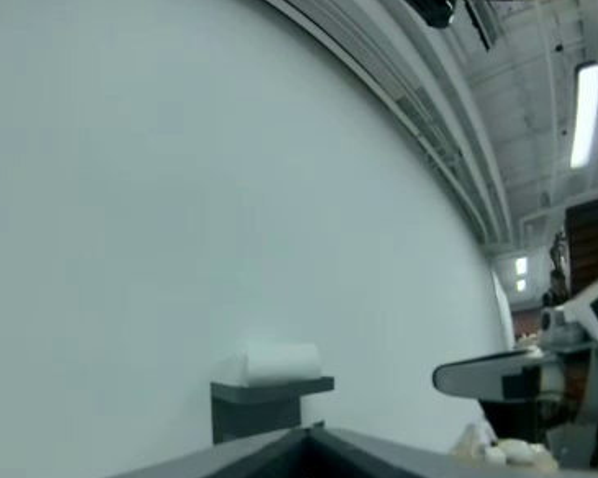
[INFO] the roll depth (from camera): 29.3cm
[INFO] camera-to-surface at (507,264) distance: 361.4cm
